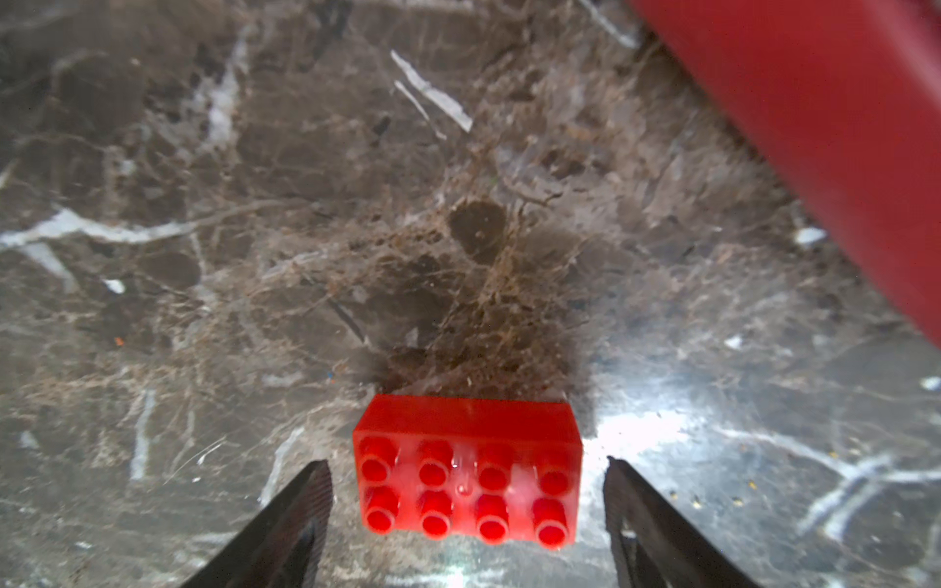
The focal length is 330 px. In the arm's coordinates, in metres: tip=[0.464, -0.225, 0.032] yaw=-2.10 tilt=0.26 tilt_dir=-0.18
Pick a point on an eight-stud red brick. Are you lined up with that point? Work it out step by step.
Eight-stud red brick: at (469, 478)
Where the gripper would land: (467, 481)
Gap right in the picture ≈ 0.000 m
Gap up in the picture ≈ 0.004 m
Picture right, in the arm's axes = (cos(yaw), sin(yaw)) = (cos(-2.10), sin(-2.10)) = (-0.505, -0.863)
Picture up, in the arm's axes = (-sin(yaw), cos(yaw)) = (0.863, -0.505)
Move = gap right × picture right + gap up × picture up = 0.000 × (-0.505, -0.863) + 0.004 × (0.863, -0.505) = (0.003, -0.002) m
Goal = tip + move = (0.464, -0.225) + (0.003, -0.002) = (0.467, -0.227) m
Distance to move = √(0.003² + (-0.002)²) = 0.004 m
Lined up (within 0.02 m)? 0.004 < 0.02, so yes
